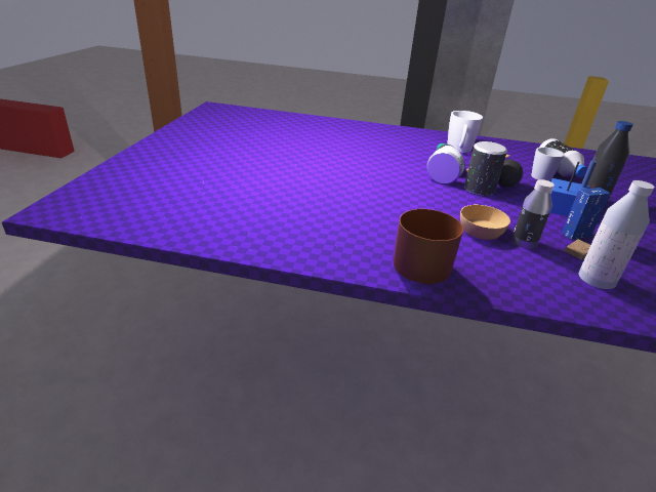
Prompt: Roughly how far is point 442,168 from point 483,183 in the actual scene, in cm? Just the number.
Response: 10

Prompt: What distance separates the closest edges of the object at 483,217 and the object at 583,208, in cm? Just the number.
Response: 12

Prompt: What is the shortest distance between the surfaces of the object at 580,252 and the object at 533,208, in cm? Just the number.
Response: 5

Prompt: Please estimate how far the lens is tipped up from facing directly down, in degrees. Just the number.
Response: 57

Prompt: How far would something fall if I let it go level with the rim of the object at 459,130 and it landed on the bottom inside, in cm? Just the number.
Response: 10

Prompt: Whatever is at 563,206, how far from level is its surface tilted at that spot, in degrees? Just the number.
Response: 90

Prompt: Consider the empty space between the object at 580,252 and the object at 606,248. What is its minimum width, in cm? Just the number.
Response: 3

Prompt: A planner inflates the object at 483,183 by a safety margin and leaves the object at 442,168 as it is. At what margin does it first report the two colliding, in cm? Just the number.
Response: 1

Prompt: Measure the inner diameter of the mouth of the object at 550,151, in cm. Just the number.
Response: 6

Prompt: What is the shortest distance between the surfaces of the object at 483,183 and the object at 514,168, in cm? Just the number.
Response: 1

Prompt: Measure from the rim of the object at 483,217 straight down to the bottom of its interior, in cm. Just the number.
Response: 3

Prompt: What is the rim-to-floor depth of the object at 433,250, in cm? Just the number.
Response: 8

